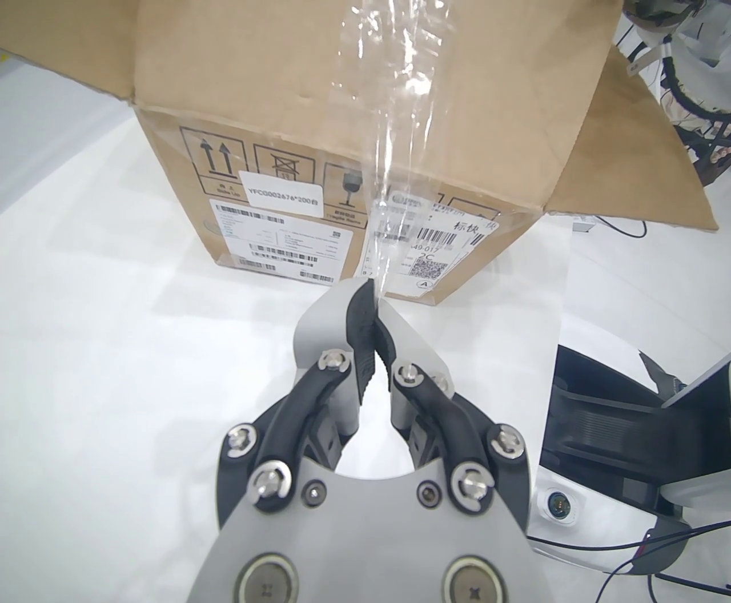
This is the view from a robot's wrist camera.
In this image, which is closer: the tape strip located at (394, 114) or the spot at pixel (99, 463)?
the tape strip located at (394, 114)
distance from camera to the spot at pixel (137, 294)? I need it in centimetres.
24 cm
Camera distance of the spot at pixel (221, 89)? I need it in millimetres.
131 mm
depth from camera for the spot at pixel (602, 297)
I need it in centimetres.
127 cm
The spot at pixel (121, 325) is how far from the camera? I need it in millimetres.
229 mm
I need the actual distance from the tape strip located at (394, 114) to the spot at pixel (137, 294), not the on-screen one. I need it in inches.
10 in
